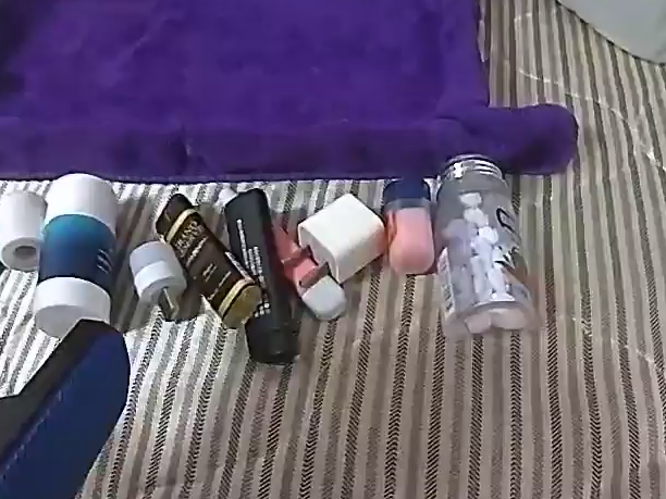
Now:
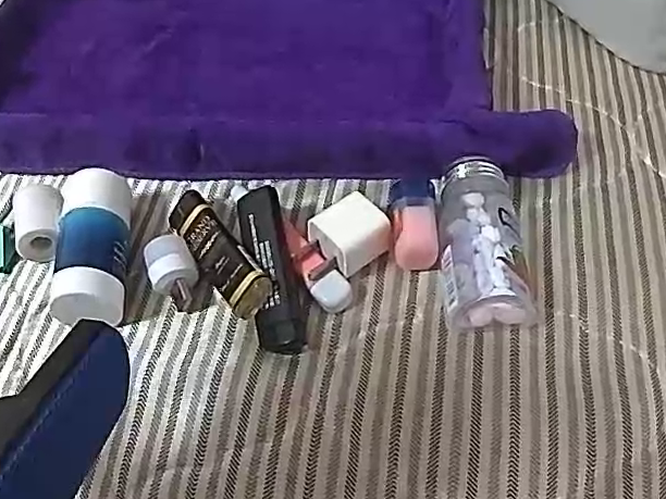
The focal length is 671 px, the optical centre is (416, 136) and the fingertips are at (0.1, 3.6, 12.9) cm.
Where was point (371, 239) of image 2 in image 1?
[364, 243]
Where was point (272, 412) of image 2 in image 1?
[265, 426]
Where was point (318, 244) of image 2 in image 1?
[309, 248]
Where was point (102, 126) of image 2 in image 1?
[88, 129]
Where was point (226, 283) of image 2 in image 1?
[215, 291]
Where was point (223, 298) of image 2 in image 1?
[212, 307]
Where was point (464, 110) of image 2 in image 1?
[460, 106]
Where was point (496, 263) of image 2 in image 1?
[494, 266]
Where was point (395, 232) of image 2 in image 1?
[389, 235]
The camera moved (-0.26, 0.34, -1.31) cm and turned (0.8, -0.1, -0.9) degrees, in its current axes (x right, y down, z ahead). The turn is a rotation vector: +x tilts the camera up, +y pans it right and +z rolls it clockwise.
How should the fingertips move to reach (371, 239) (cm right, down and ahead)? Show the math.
In image 1: (364, 243)
Lens distortion: too large to triangulate
Depth ≈ 29.7 cm
Right of the camera = (x − centre x) × depth / focal length = (371 − 416) × 29.7 / 671 = -2.0 cm
Down from the camera = (y − centre y) × depth / focal length = (239 − 136) × 29.7 / 671 = 4.6 cm
Offset = (right, down, depth) − fingertips = (-2.0, 4.6, 29.7) − (0.1, 3.6, 12.9) = (-2.1, 1.0, 16.8) cm
Between the fingers? no
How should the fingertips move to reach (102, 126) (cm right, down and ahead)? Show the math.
In image 1: (88, 129)
Lens distortion: too large to triangulate
Depth ≈ 32.3 cm
Right of the camera ≈ -16.4 cm
Down from the camera ≈ -0.5 cm
Offset = (right, down, depth) − fingertips = (-16.4, -0.5, 32.3) − (0.1, 3.6, 12.9) = (-16.5, -4.1, 19.4) cm
Between the fingers? no
